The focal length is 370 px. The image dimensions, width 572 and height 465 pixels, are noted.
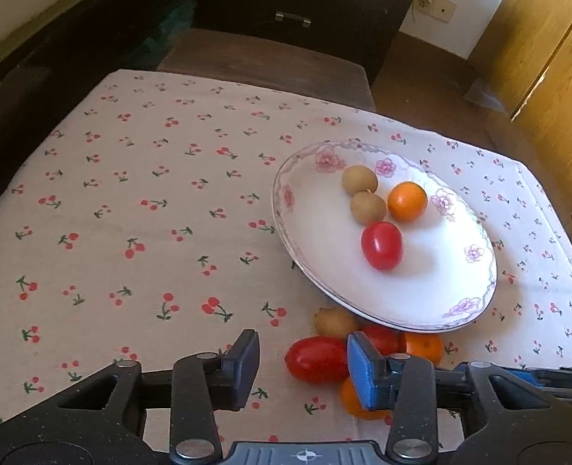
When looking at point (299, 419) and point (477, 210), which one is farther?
point (477, 210)

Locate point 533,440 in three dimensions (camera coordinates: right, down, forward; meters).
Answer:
(0.046, 0.039, 0.049)

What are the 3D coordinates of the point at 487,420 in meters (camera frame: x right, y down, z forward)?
(0.041, 0.038, 0.059)

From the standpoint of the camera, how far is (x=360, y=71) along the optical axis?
0.514m

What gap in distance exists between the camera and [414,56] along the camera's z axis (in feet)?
4.082

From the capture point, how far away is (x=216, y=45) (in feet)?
1.506

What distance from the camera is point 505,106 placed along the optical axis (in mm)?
1015

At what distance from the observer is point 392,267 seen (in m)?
0.252

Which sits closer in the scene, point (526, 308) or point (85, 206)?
point (85, 206)

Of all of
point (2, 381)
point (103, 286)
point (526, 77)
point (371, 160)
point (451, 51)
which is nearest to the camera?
point (2, 381)

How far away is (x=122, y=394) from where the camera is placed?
76 mm

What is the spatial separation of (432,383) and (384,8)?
974 mm

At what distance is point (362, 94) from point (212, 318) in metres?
0.372

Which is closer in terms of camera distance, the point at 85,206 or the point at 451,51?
the point at 85,206

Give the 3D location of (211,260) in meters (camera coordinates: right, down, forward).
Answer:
(-0.049, 0.018, 0.239)

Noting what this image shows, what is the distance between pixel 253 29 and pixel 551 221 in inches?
32.42

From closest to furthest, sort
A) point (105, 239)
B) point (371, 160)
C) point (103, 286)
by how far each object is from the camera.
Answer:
point (103, 286) < point (105, 239) < point (371, 160)

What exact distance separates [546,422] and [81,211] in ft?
0.896

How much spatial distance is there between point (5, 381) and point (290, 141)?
313mm

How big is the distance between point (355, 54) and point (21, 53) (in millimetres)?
862

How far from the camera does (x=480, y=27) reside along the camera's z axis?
3.698ft

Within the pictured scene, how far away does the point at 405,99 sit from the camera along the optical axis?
106.3 cm

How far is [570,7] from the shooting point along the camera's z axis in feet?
2.231
